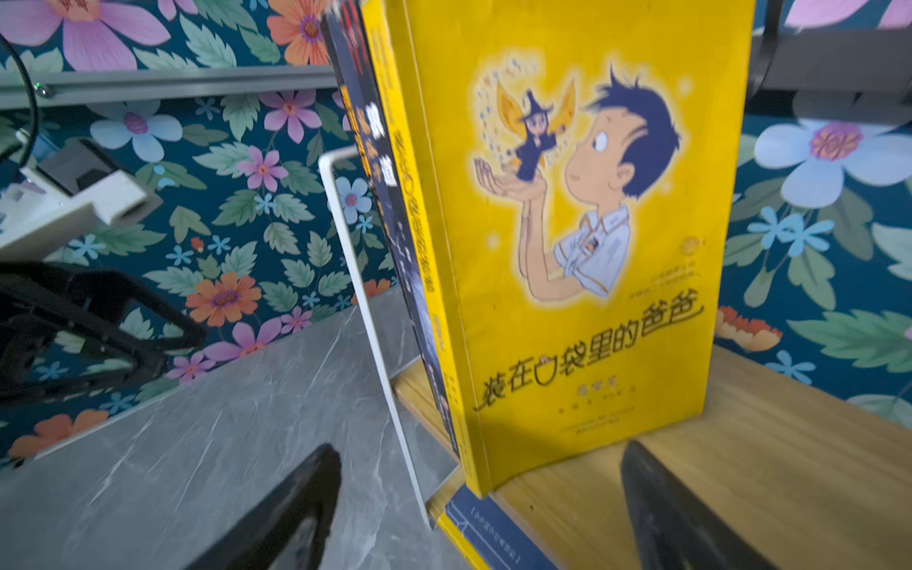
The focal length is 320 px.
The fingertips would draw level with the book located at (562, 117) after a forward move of 0.075 m.
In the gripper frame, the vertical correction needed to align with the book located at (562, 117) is 0.082 m up.
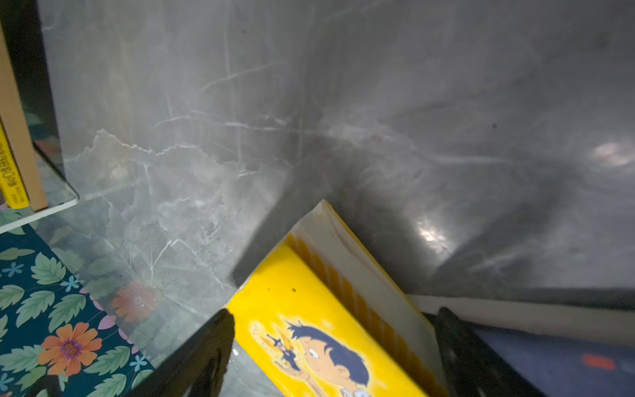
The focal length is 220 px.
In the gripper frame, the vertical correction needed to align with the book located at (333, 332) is 0.006 m down.
